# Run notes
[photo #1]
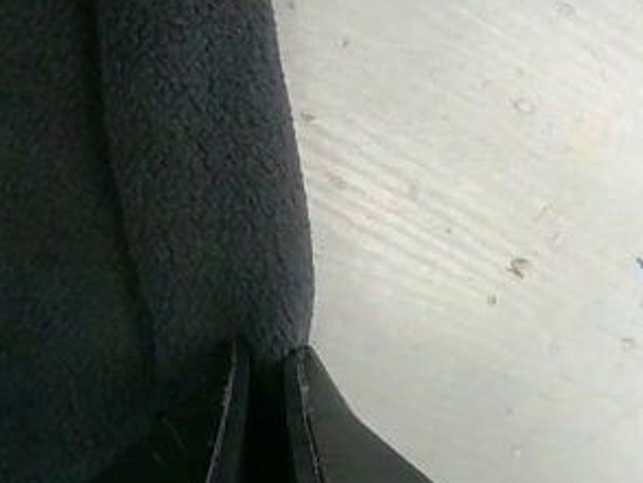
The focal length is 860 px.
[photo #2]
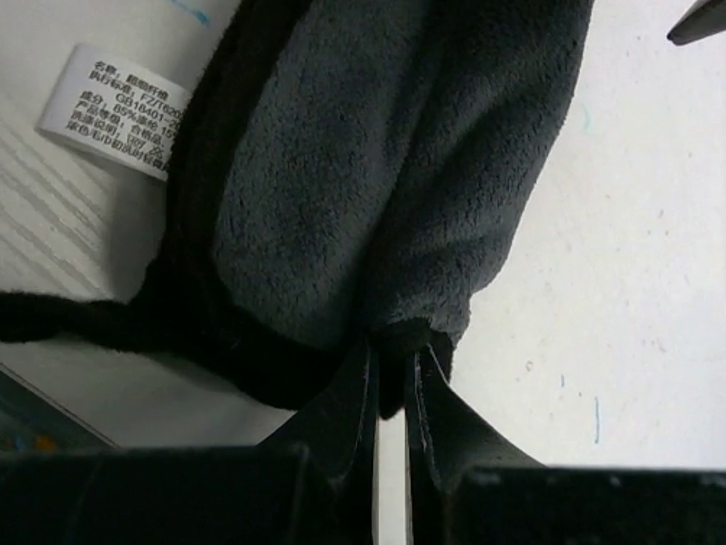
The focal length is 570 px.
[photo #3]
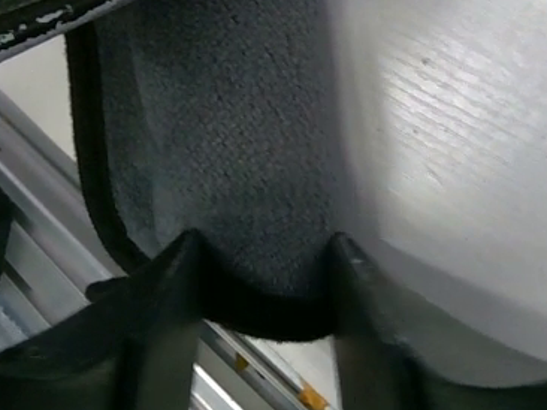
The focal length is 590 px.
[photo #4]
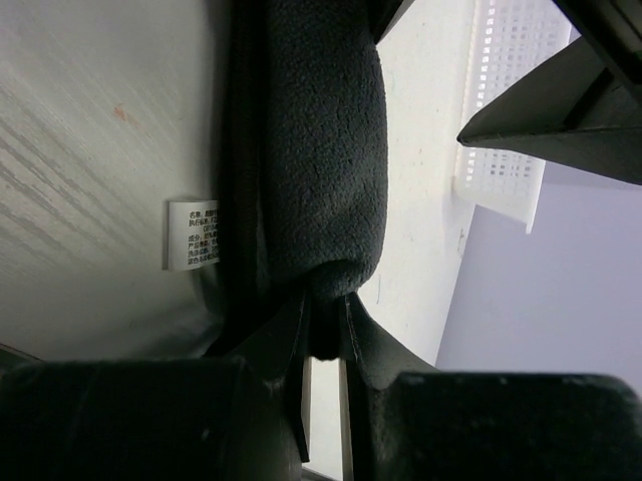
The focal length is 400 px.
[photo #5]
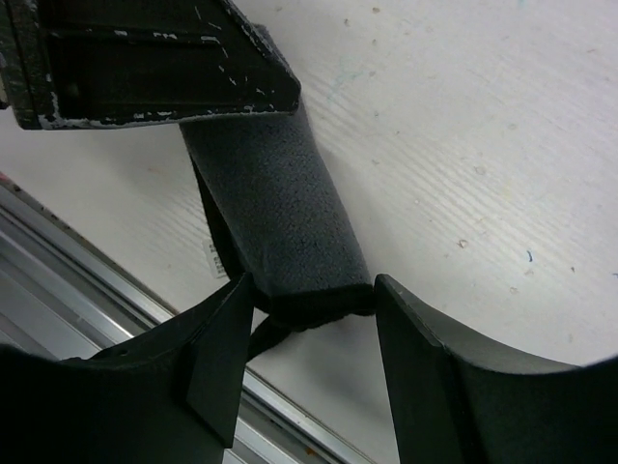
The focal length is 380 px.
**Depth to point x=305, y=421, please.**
19.6 cm

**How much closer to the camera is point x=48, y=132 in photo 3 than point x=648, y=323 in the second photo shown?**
9.0 cm

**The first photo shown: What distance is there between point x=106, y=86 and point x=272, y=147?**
3.3 cm

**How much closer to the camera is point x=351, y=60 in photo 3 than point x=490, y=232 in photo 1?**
4.6 cm

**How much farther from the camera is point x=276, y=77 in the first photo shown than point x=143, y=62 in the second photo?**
2.8 cm

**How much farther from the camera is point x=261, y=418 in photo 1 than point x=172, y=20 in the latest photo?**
3.2 cm

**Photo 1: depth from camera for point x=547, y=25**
19.8 cm

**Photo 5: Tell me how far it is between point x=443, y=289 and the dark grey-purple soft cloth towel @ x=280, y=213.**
8.8 cm

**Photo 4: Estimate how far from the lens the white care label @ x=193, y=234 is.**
12.2 cm

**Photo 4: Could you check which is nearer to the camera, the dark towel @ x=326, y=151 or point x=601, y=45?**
point x=601, y=45

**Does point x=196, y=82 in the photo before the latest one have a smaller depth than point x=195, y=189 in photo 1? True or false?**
true

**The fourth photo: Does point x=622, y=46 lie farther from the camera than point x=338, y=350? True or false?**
false

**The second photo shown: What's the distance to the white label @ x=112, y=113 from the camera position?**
12.6 cm

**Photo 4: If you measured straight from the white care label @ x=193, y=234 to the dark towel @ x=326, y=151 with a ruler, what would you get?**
4.8 cm

